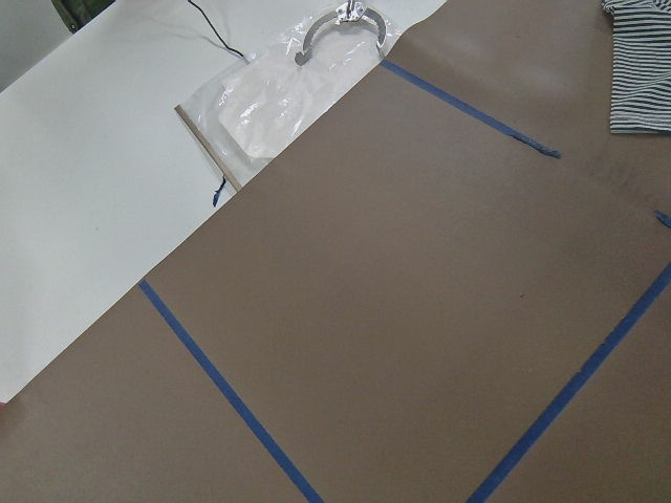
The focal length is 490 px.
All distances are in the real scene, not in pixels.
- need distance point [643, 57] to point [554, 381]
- 14.9 inches.
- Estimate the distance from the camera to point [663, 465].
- 14.6 inches.
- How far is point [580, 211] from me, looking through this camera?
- 18.7 inches.
